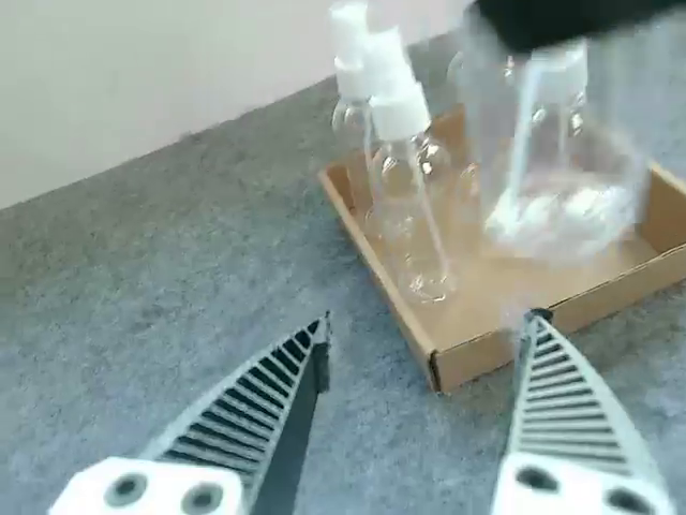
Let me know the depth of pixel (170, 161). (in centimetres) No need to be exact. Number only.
42
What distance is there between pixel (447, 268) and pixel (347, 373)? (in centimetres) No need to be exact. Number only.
8
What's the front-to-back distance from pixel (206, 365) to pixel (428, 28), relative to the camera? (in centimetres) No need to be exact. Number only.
17
